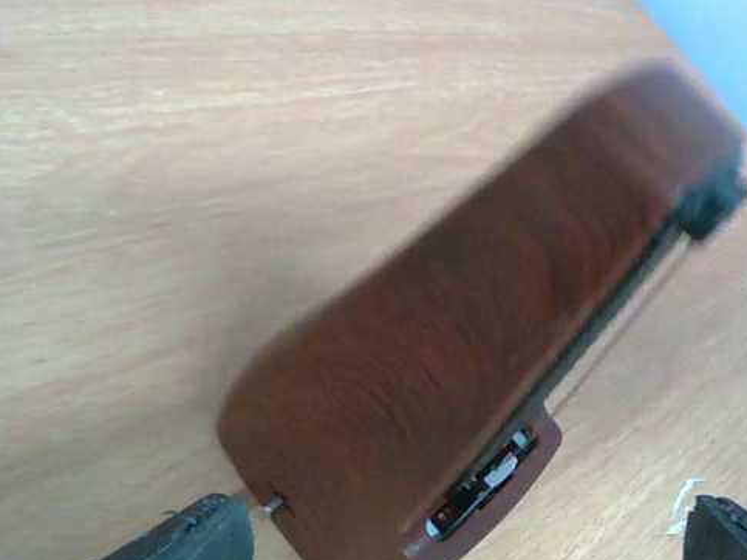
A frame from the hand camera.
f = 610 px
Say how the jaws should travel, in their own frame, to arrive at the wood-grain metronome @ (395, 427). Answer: 2.0 centimetres to the left, 2.4 centimetres down, 5.9 centimetres forward
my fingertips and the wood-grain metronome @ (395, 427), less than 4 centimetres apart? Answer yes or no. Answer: no
